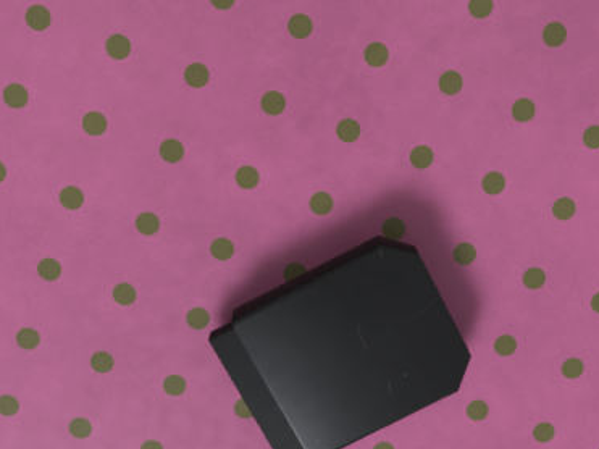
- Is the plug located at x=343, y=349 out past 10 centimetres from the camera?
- Yes.
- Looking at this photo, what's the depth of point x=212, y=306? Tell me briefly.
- 20.2 centimetres.
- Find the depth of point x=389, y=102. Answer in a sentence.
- I'd say 19.1 centimetres.
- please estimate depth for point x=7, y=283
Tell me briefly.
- Looks like 20.1 centimetres.
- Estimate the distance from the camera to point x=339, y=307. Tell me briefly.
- Somewhere near 19.3 centimetres.
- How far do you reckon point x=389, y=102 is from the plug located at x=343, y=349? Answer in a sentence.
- I'd say 5.3 centimetres.
